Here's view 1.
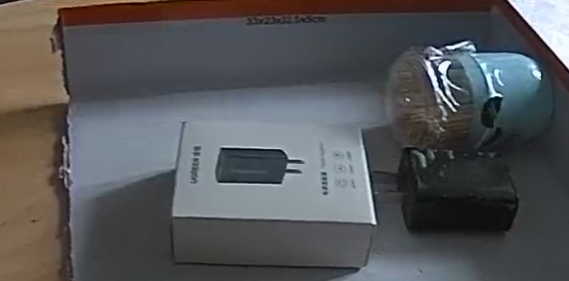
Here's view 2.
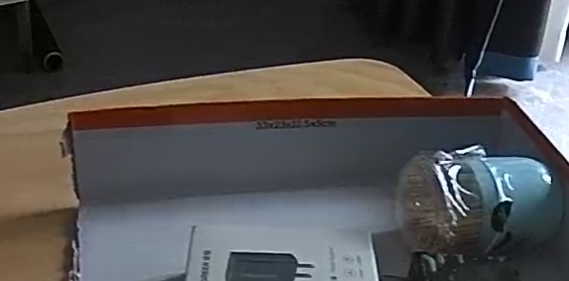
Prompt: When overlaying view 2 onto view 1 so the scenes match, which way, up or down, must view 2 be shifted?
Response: up

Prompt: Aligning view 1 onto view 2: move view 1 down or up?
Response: down

